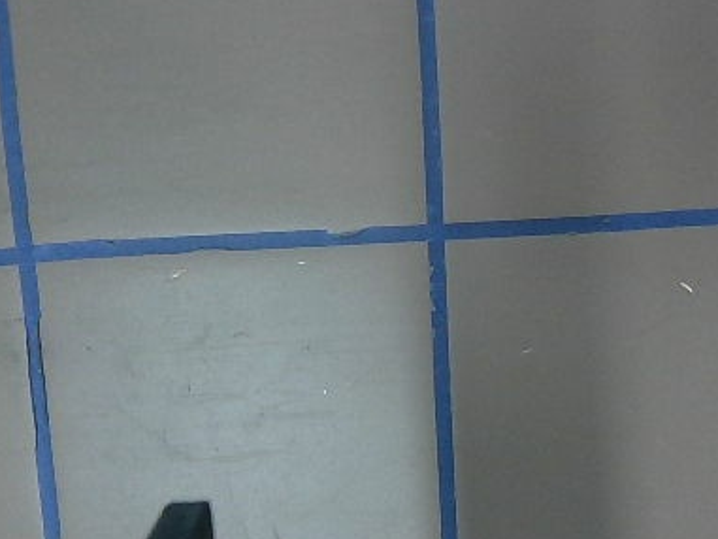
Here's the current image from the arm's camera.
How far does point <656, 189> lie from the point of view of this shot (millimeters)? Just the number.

509

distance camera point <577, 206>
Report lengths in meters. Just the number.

0.510

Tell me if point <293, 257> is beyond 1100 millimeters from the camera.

No

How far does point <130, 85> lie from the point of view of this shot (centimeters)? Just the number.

51.4

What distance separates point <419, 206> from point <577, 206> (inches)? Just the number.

3.7

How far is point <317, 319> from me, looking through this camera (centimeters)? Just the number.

51.6

